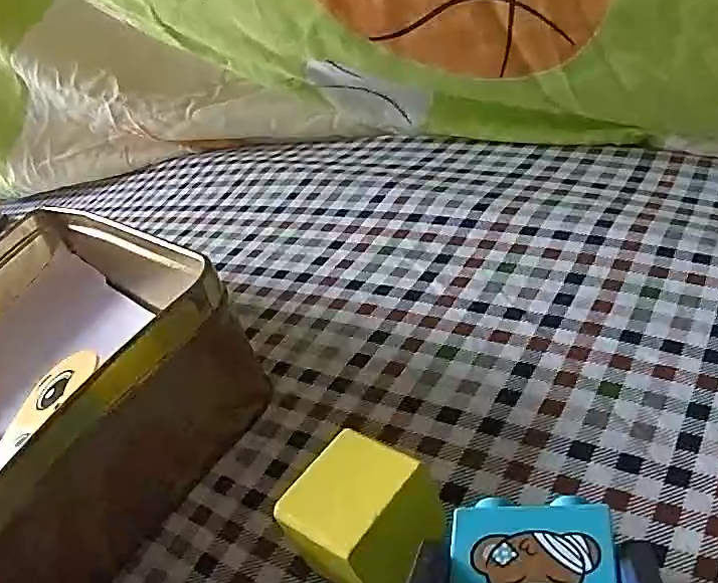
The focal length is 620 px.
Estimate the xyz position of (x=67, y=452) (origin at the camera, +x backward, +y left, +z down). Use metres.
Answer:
(-0.150, 0.081, 0.038)

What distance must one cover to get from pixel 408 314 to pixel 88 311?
164 millimetres

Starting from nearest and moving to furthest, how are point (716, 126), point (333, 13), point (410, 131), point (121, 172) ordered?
point (716, 126), point (333, 13), point (410, 131), point (121, 172)

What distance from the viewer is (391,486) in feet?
0.422

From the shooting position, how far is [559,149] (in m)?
0.298

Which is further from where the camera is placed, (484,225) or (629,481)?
(484,225)

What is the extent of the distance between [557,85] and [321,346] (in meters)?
0.154

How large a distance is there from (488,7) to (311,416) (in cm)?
18.3

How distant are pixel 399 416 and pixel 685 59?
7.19 inches

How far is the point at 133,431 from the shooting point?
6.51 inches

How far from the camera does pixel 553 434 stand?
0.524 feet

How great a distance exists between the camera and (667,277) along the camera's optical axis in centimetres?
19.8

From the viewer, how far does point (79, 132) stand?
0.454 m

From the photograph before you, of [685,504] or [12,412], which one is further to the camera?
[12,412]

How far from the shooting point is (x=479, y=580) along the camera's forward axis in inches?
3.91

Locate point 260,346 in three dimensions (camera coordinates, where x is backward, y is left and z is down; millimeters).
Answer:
(-233, 38, 20)

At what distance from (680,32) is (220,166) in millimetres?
288

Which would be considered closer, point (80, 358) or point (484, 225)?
point (80, 358)

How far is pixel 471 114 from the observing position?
303 millimetres

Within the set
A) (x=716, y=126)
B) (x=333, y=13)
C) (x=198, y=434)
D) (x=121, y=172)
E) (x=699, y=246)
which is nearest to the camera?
(x=198, y=434)

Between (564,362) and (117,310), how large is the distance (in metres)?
0.203

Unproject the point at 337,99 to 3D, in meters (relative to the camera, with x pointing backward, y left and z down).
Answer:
(-0.339, 0.016, -0.108)

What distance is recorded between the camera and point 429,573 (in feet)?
0.322
